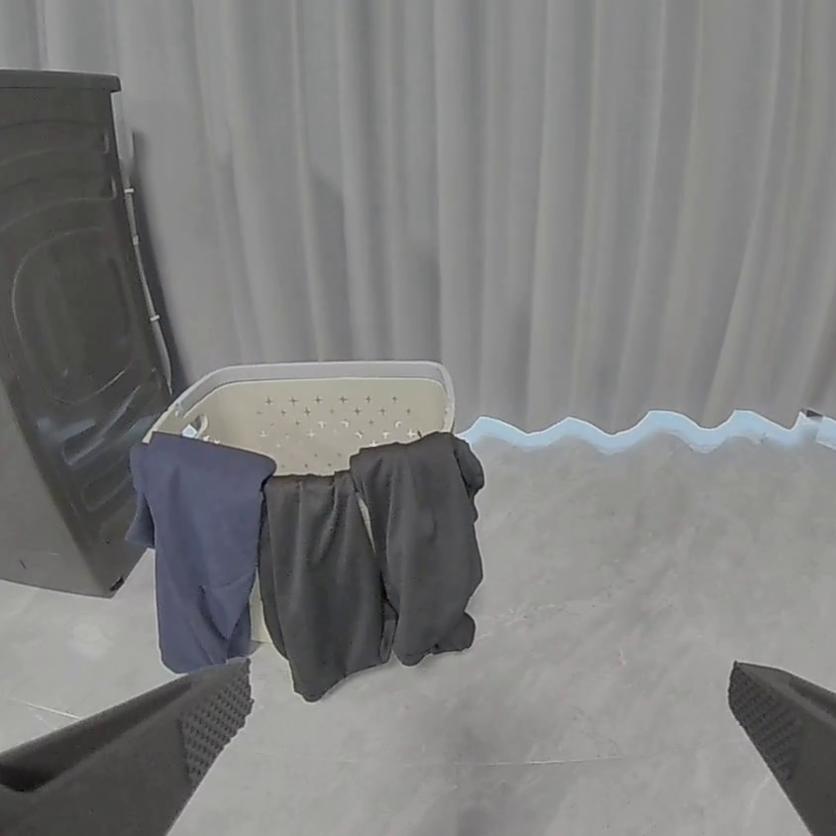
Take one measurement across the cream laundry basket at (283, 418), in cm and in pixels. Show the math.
True size ≈ 42.0 cm
Endpoints: (155, 422), (453, 414)
Size in the image = √((453 - 155)² + (422 - 414)²) = 298 px
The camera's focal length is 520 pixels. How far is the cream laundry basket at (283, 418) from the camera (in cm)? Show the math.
Depth = focal length · true size / size in the image = 520 · 42.0 / 298 = 73.3 cm
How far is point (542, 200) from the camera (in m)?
0.96
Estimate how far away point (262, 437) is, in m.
0.81
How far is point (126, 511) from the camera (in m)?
0.82
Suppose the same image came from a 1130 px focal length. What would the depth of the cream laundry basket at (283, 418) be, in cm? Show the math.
Depth = focal length · true size / size in the image = 1130 · 42.0 / 298 = 159.3 cm
